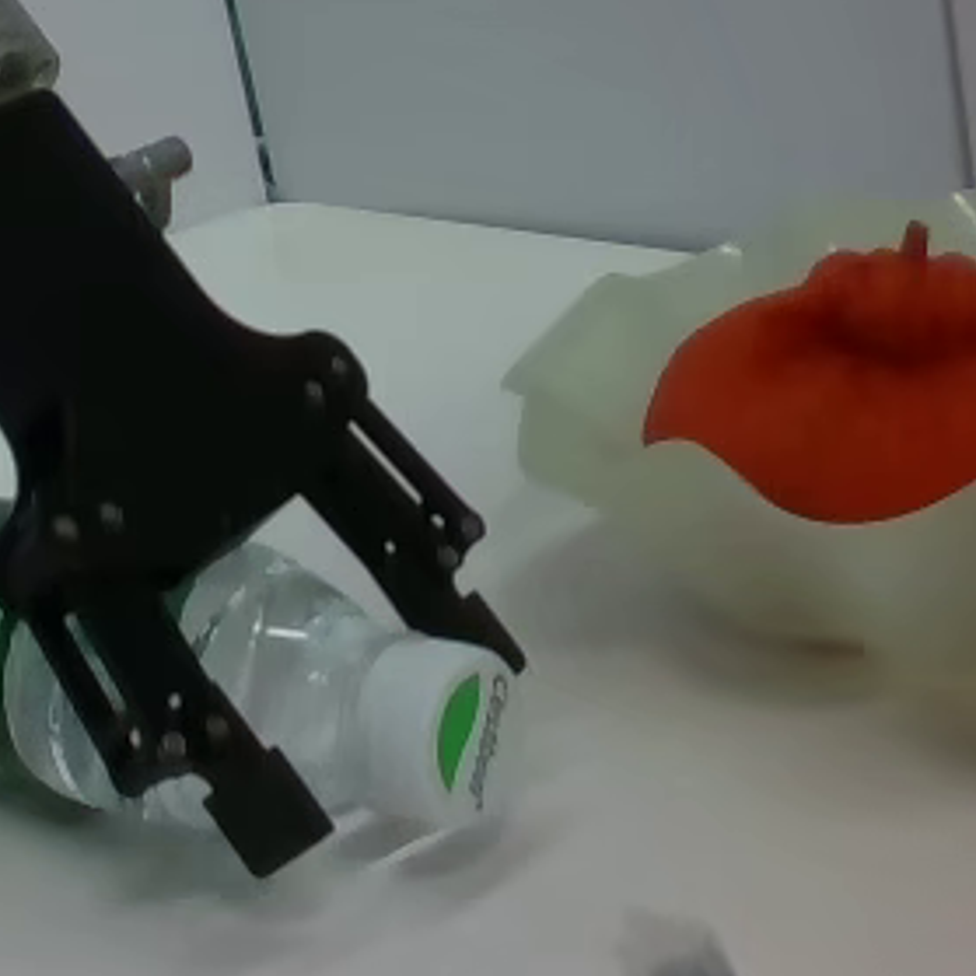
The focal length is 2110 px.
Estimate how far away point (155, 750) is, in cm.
35.8
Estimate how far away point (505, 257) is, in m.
0.822
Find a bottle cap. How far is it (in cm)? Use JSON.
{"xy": [439, 701], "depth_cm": 37.6}
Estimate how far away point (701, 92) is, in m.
0.744
